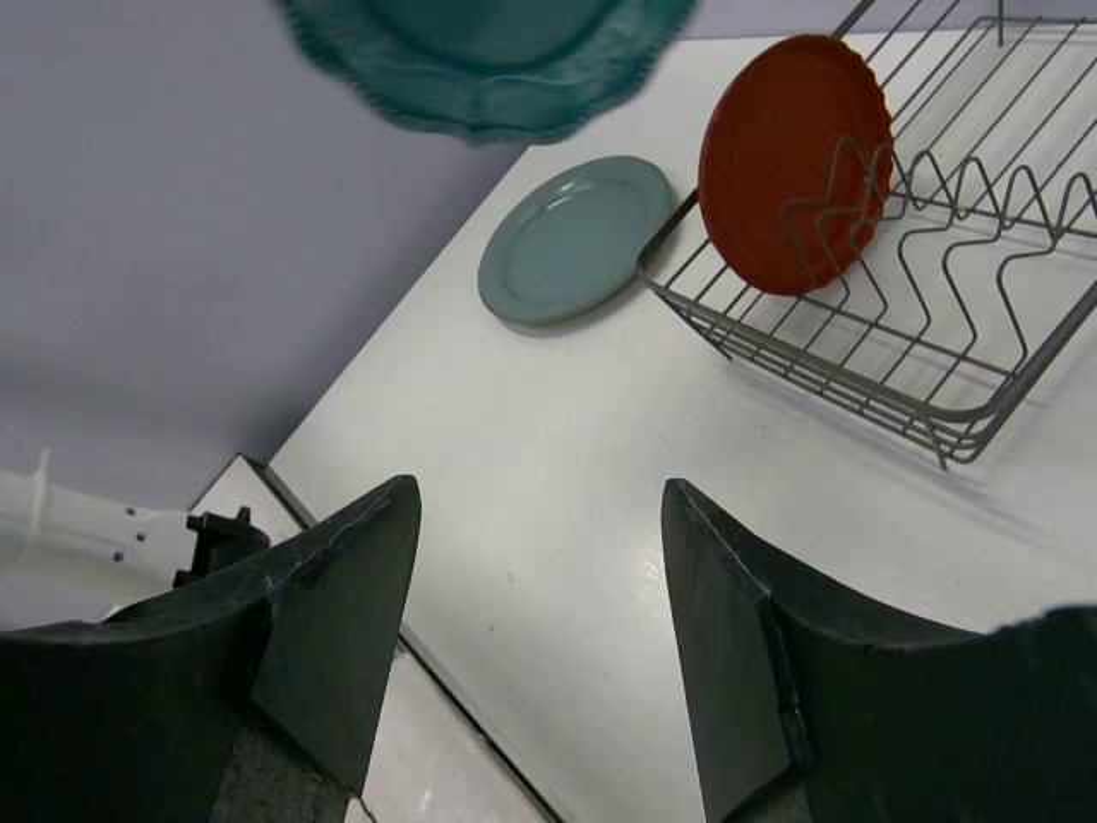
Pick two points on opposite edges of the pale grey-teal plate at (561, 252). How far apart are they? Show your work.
Actual span ≈ 21.8 cm
Opposite edges: (487, 307), (662, 175)
Apparent span = √((662 − 487)² + (307 − 175)²) = 219 px
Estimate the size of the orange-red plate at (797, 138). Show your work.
Actual span ≈ 17.2 cm
Opposite edges: (770, 292), (821, 36)
Apparent span = √((821 − 770)² + (292 − 36)²) = 261 px
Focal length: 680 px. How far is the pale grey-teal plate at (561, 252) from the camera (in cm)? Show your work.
Distance from the camera = focal length × actual span ÷ apparent span = 680 × 21.8 ÷ 219 = 67.7 cm
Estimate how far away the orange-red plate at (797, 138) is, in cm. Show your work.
Distance from the camera = focal length × actual span ÷ apparent span = 680 × 17.2 ÷ 261 = 44.8 cm
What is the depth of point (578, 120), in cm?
29.9
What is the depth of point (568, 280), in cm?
66.3
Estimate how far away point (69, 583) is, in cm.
44.0
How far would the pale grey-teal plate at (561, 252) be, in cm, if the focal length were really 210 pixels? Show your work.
Distance from the camera = focal length × actual span ÷ apparent span = 210 × 21.8 ÷ 219 = 20.9 cm
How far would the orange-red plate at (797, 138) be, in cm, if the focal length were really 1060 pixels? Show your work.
Distance from the camera = focal length × actual span ÷ apparent span = 1060 × 17.2 ÷ 261 = 69.9 cm
